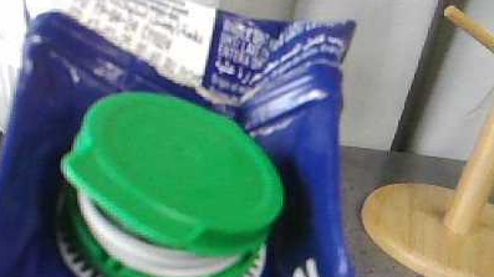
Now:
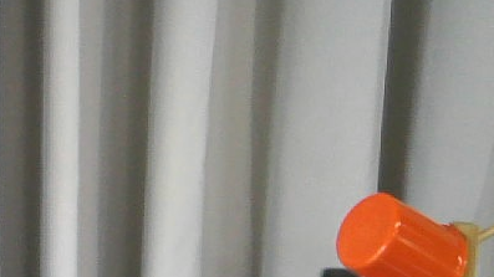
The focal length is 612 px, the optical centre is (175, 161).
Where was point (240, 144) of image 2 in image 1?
out of view
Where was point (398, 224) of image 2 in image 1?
out of view
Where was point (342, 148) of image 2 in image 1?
out of view
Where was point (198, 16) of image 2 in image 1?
out of view
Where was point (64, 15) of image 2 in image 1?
out of view
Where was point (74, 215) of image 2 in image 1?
out of view
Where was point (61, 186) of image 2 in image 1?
out of view
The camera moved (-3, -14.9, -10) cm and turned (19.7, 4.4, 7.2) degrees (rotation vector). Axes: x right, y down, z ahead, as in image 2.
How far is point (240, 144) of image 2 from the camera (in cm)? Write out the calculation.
Same point in image 1: out of view, so can't triangulate
Depth by eye ≈ 64.1 cm
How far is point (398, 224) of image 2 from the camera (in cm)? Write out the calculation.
Same point in image 1: out of view, so can't triangulate
Depth by eye ≈ 45.0 cm
